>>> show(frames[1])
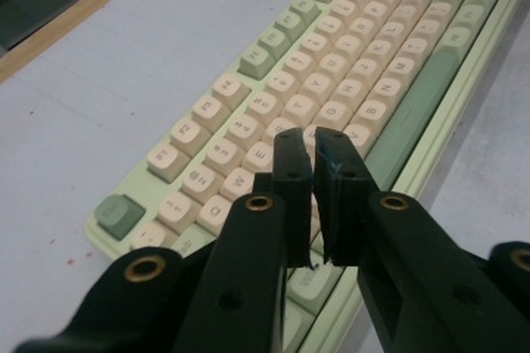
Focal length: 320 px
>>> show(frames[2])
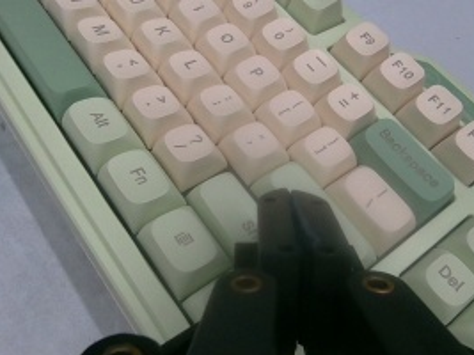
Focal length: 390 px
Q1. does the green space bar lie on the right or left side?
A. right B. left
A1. B

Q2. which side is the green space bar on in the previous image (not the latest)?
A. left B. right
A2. B

